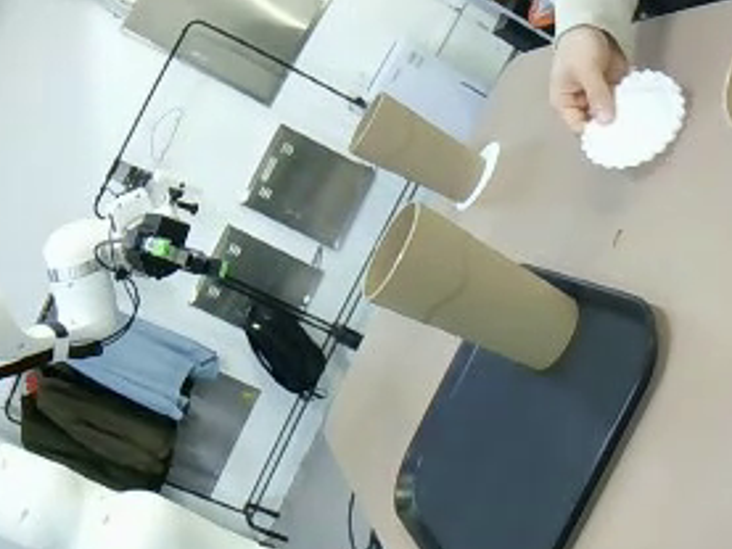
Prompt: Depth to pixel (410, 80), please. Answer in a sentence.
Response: Its depth is about 4.40 m.

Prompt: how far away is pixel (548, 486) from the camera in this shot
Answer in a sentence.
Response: I'd say 0.66 m.

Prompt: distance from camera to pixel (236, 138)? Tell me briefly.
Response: Maybe 4.54 m.

